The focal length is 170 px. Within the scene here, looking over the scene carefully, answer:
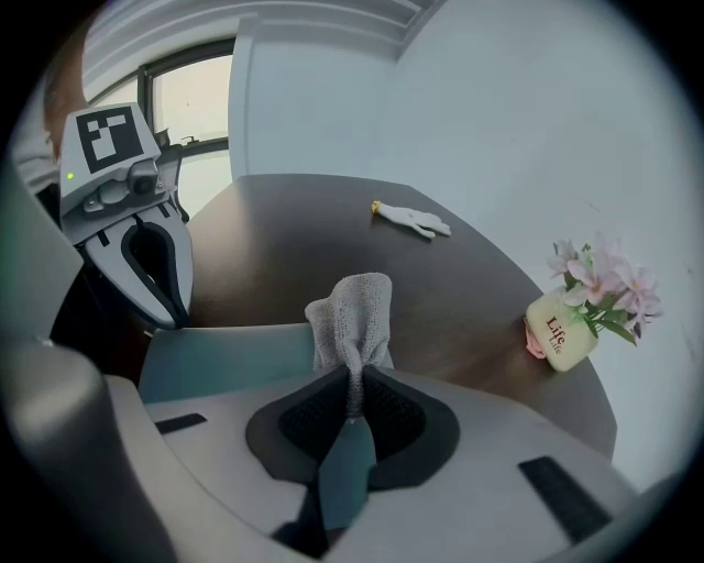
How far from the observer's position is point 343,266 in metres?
0.228

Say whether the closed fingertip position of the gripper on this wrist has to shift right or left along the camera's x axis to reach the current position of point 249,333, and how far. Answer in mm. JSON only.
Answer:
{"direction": "left", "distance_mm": 84}

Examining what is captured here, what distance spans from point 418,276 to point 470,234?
0.347 metres

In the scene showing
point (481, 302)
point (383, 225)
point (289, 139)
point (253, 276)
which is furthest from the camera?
point (289, 139)

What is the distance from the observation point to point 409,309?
0.629 feet

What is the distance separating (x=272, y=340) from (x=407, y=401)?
0.112 m

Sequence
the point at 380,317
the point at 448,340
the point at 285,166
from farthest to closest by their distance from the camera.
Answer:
the point at 285,166 > the point at 448,340 > the point at 380,317

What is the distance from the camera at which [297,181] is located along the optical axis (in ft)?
1.724

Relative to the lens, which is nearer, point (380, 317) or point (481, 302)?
point (380, 317)

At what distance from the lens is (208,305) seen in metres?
0.147

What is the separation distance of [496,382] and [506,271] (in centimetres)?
31.7

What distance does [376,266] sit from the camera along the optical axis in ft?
0.788

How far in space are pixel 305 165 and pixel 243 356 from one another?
1.240 meters

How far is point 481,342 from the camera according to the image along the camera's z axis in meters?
0.170

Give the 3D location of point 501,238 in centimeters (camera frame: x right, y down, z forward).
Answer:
(45.5, -13.9, 41.3)

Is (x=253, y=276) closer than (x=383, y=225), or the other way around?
(x=253, y=276)

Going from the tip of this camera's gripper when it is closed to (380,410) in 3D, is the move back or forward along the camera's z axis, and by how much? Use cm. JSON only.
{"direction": "back", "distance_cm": 2.6}

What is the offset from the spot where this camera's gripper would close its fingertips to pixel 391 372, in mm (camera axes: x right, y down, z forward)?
(29, 1, -15)

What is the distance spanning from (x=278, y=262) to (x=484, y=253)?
0.463m

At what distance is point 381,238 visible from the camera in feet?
1.007

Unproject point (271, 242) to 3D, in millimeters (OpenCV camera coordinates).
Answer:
(-133, -64, 244)

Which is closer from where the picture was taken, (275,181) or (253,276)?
(253,276)

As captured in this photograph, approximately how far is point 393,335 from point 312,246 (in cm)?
17.5

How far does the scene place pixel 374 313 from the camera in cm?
12.0

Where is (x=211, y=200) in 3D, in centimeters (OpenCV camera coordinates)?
(-39.8, -22.7, 34.9)

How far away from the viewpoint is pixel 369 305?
12.3 cm

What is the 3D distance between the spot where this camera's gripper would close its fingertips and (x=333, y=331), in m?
0.024
